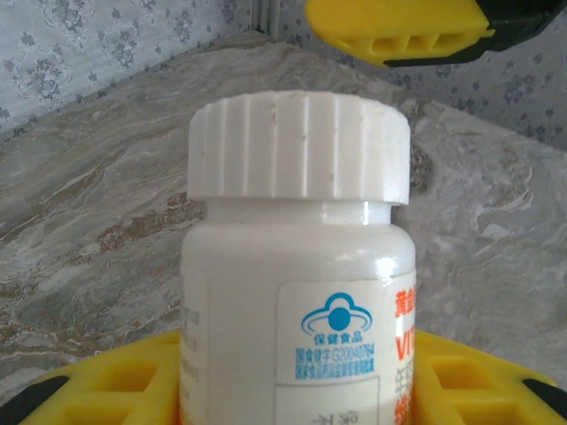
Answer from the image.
Check whether the distance from the camera to the white bottle at (297, 292) is below 9.4 centimeters.
Yes
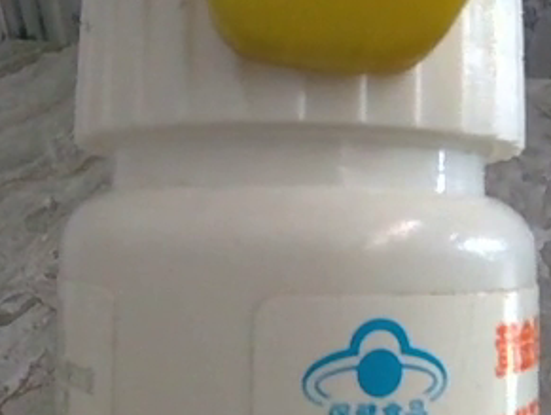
Check whether the distance from the camera to the white cap at (139, 69) is below 12 centimeters.
Yes
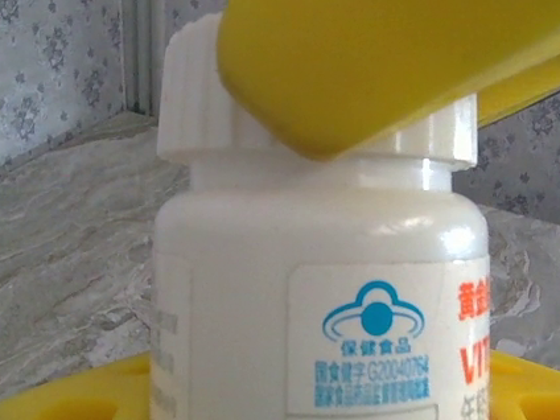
Check whether the distance from the camera to the small white pill bottle at (316, 336) is below 3 centimeters.
No
